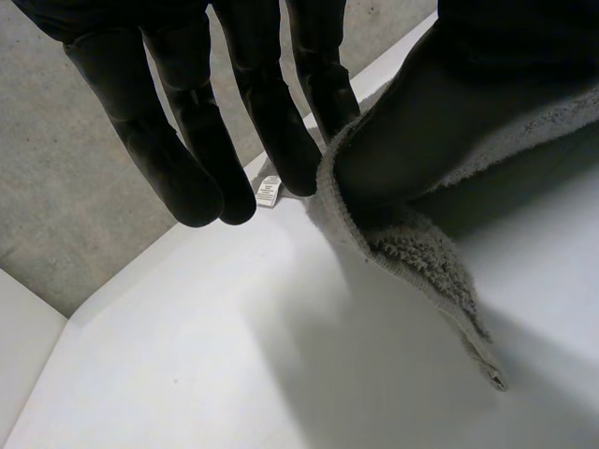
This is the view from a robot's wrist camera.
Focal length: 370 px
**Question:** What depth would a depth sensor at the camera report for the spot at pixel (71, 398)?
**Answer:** The spot at pixel (71, 398) appears at a camera distance of 33.8 centimeters.

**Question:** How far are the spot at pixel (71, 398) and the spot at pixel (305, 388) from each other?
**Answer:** The estimated distance from the spot at pixel (305, 388) to the spot at pixel (71, 398) is 28.5 centimeters.

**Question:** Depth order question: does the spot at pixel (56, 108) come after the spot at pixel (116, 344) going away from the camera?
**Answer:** yes

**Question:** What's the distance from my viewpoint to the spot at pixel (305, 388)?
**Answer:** The camera's distance to the spot at pixel (305, 388) comes out to 17.0 centimeters.

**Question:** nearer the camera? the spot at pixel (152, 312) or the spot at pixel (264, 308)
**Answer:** Of the spot at pixel (152, 312) and the spot at pixel (264, 308), the camera is closer to the spot at pixel (264, 308).

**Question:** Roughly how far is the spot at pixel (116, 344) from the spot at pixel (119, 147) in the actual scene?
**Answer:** The segment joining the spot at pixel (116, 344) and the spot at pixel (119, 147) has a length of 36.0 centimeters.

